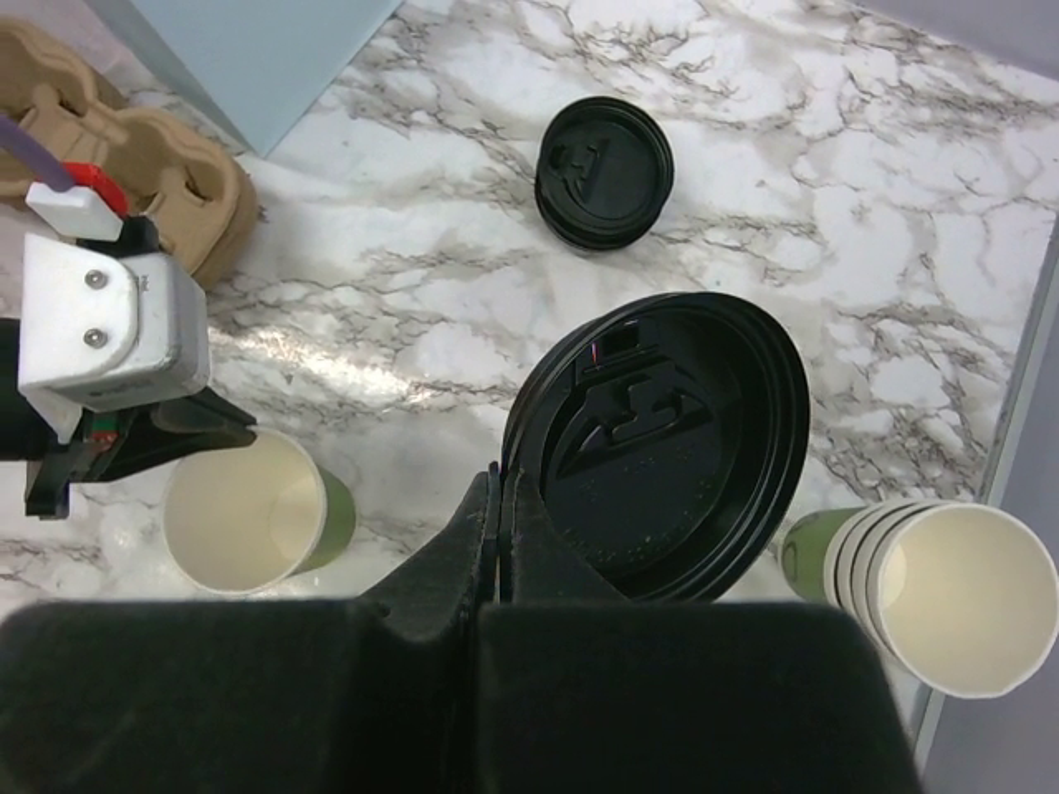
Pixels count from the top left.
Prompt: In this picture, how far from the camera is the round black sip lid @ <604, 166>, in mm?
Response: About 436mm.

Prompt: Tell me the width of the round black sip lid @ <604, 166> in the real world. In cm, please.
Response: Probably around 9.1cm.

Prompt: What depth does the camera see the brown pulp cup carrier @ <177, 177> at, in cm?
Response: Maybe 44.4cm.

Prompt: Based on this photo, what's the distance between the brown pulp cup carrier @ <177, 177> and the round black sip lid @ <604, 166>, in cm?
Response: Close to 29.4cm.

